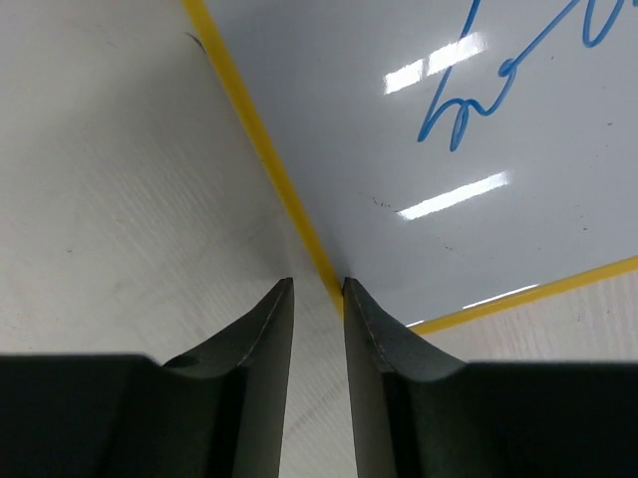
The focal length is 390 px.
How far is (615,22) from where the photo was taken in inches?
4.81

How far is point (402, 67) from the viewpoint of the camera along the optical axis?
0.130 meters

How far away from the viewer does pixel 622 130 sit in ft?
0.434

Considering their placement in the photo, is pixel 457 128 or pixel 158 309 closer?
pixel 457 128

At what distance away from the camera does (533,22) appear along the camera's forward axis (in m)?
0.123

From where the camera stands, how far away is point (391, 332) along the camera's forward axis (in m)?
0.095

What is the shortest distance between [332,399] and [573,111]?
161 mm

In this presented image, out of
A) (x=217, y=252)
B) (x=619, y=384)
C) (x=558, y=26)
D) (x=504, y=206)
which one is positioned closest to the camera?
(x=619, y=384)

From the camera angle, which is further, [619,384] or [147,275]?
[147,275]

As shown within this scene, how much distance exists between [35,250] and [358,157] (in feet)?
0.469

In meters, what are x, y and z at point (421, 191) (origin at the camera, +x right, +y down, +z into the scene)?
(0.038, -0.019, 0.145)

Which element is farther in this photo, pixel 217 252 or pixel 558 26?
pixel 217 252

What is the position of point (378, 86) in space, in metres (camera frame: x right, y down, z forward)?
(0.020, -0.053, 0.133)

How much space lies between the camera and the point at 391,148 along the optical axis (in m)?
0.141

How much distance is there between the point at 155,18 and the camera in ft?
0.440

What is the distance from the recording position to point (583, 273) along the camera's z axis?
155mm

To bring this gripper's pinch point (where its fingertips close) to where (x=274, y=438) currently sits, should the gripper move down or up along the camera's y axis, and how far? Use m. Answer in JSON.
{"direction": "down", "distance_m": 0.033}

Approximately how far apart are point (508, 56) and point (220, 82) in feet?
0.322

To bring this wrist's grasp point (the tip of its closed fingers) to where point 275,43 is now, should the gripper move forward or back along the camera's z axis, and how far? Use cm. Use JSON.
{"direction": "back", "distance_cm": 2.0}

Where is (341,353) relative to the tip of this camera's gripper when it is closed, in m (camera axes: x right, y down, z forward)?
(0.012, 0.034, 0.036)

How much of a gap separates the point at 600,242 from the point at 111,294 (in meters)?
0.204

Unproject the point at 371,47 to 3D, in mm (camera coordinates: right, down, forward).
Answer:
(17, -64, 128)

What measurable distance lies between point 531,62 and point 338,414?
176 mm

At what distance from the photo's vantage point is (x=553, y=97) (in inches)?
5.12

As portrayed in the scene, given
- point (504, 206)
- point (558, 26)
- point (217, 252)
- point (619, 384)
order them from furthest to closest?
point (217, 252)
point (504, 206)
point (558, 26)
point (619, 384)

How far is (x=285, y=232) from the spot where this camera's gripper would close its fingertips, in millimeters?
28

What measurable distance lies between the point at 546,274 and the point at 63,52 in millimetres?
199
